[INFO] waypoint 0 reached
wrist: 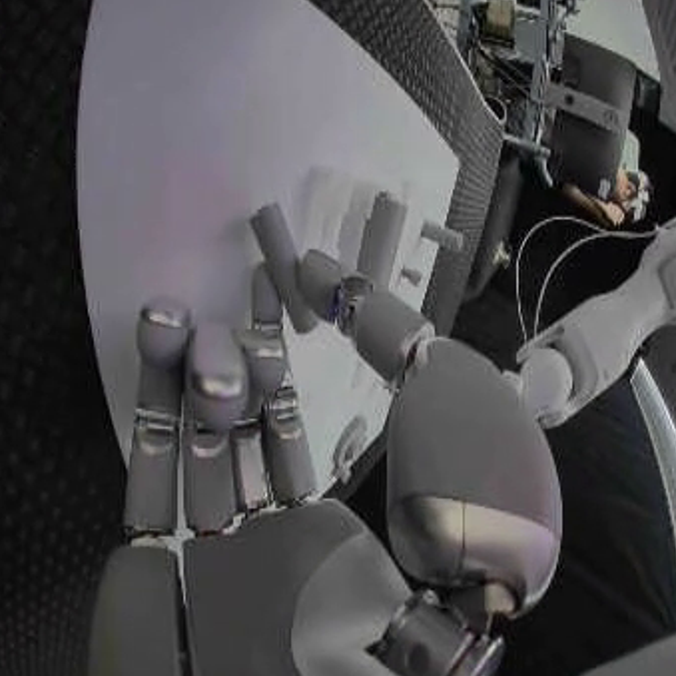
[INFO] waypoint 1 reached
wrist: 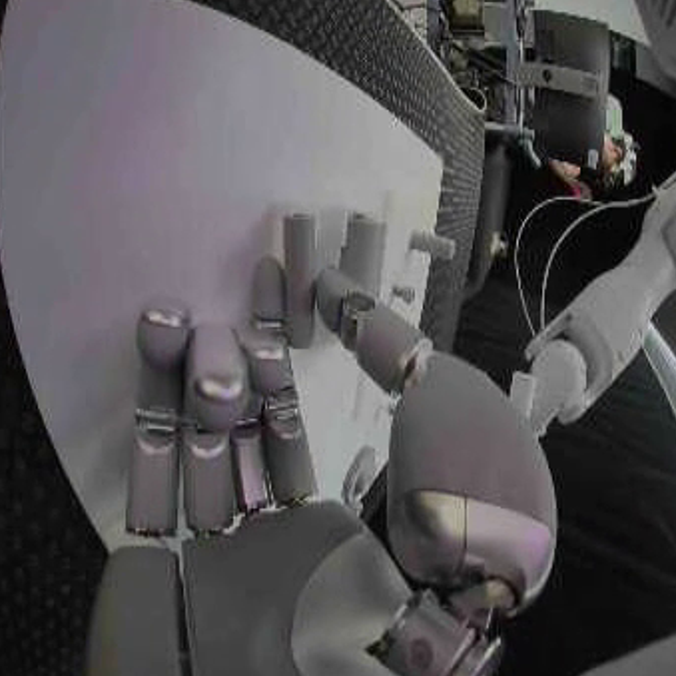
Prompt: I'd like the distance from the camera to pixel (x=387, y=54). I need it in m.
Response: 0.166

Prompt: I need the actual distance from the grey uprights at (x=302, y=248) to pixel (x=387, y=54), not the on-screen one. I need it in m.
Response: 0.165

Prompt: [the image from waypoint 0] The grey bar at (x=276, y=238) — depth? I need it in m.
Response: 0.116

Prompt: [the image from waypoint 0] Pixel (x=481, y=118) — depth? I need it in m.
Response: 0.341

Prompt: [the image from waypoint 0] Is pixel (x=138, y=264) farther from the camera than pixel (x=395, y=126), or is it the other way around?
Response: pixel (x=395, y=126)

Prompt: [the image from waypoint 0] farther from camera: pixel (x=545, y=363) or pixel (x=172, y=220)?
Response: pixel (x=545, y=363)

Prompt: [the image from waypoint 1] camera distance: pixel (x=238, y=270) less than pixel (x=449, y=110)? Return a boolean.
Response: true

